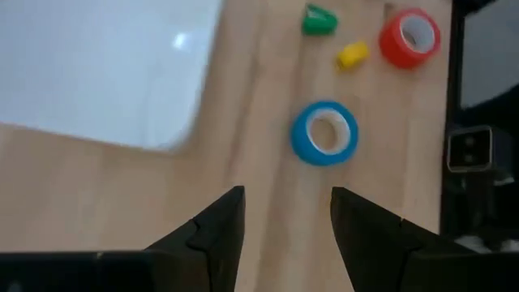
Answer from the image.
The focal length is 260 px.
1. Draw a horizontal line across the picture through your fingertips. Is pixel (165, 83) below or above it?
above
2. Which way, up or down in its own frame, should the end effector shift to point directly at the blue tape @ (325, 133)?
down
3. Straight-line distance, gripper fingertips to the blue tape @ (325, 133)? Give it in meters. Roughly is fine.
0.18
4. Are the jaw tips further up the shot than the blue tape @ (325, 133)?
no
